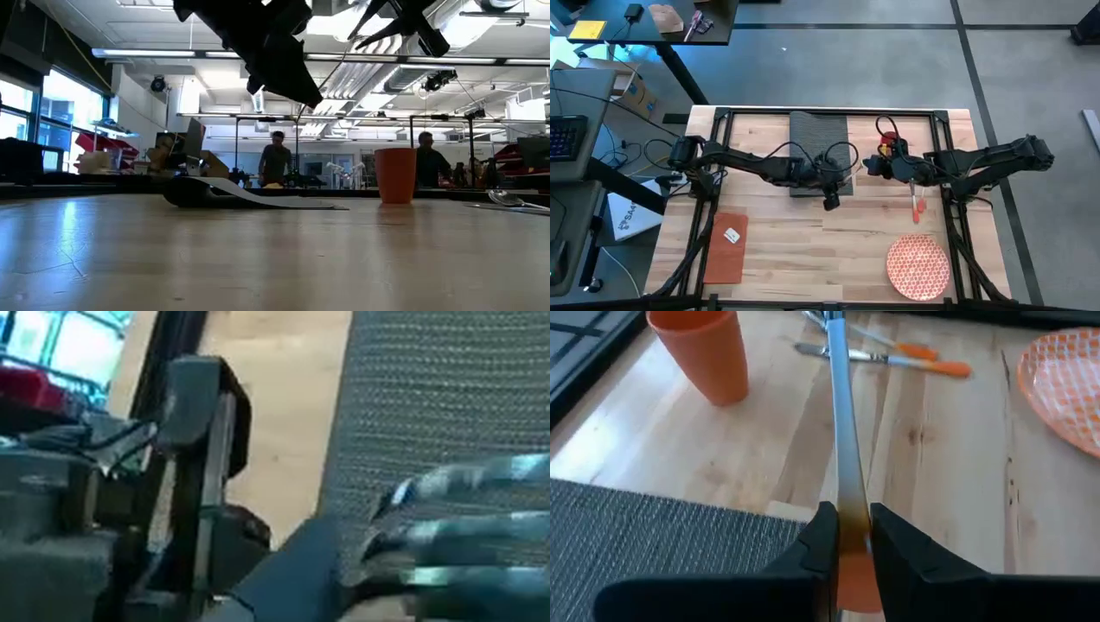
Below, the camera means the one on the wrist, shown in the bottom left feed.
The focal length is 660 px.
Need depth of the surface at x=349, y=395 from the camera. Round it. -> 43 centimeters
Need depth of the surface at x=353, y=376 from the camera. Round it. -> 43 centimeters
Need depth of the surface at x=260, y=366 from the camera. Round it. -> 59 centimeters
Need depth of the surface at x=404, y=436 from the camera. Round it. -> 41 centimeters
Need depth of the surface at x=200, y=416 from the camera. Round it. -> 21 centimeters
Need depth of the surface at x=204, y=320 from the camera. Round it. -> 69 centimeters
